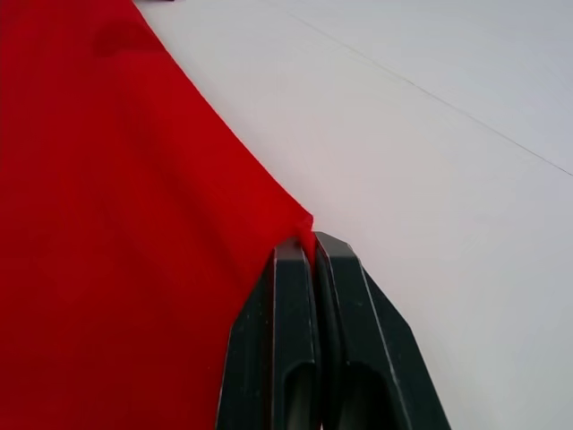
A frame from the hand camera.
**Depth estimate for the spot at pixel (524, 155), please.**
18.7 centimeters

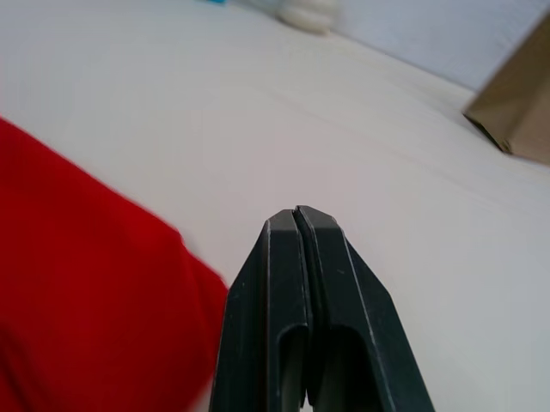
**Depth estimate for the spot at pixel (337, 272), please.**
6.4 centimeters

